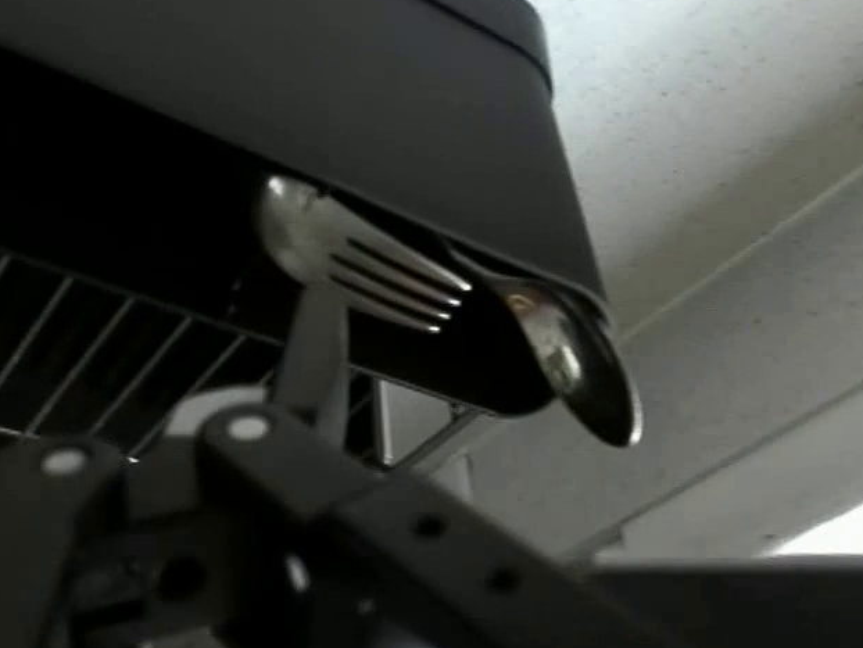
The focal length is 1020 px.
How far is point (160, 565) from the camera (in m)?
0.112
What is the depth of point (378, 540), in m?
0.088
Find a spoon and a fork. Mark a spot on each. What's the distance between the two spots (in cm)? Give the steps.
Spoon: pixel (572, 358), depth ≈ 27.5 cm
Fork: pixel (376, 268), depth ≈ 24.4 cm
Gap in the image plane ≈ 5.8 cm
Depth gap = 27.5 - 24.4 = 3.1 cm
Distance = sqrt(gap in the image plane^2 + depth gap^2) = sqrt(5.8^2 + 3.1^2) = 6.6 cm
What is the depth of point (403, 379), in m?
0.285
